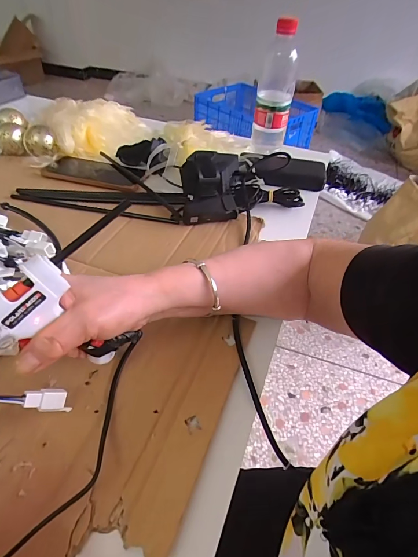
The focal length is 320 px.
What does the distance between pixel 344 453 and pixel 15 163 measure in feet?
2.12

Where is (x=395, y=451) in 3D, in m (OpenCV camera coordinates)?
(0.122, 0.114, 0.213)

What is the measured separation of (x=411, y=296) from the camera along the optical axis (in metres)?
0.28

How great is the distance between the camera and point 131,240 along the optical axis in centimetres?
43.6

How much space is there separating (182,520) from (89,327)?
15.2cm

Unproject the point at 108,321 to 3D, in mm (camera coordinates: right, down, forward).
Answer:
(-73, 31, 236)

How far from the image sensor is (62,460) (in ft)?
0.83

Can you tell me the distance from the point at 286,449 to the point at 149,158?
92.3 centimetres

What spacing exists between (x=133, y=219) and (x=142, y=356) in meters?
0.23

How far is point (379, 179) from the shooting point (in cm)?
227.8

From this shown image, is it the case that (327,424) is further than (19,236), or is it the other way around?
(327,424)

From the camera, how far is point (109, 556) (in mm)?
221

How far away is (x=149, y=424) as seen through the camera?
0.907 ft

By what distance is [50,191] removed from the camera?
0.52 m

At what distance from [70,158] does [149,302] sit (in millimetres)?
477

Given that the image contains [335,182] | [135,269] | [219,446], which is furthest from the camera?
[335,182]

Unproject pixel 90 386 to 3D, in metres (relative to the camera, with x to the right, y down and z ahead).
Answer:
(-0.108, 0.098, 0.296)

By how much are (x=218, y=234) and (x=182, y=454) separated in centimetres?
28.8

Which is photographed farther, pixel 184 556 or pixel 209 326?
pixel 209 326

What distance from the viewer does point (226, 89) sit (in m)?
2.33

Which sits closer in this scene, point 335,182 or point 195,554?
point 195,554

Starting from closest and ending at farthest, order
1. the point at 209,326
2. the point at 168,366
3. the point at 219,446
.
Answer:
1. the point at 219,446
2. the point at 168,366
3. the point at 209,326

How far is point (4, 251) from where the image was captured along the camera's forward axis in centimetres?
36.5
